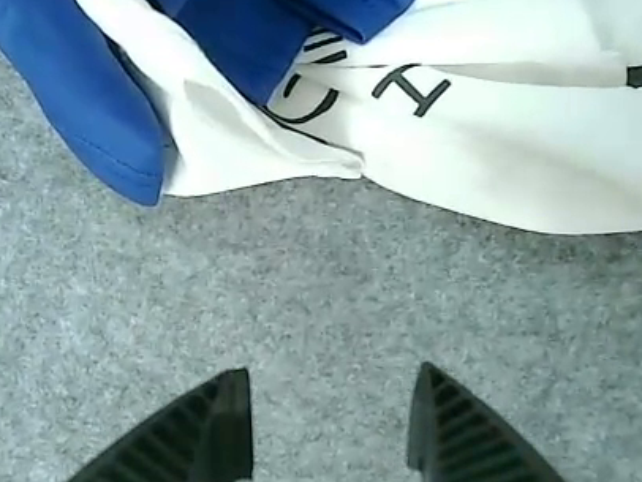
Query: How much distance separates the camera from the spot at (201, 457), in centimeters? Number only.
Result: 10.5
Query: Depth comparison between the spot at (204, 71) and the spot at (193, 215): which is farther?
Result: spot at (193, 215)
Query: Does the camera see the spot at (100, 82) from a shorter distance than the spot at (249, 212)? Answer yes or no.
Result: Yes.
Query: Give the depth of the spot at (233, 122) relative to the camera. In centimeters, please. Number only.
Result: 16.9
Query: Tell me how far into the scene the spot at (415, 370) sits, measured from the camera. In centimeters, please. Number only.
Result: 25.2
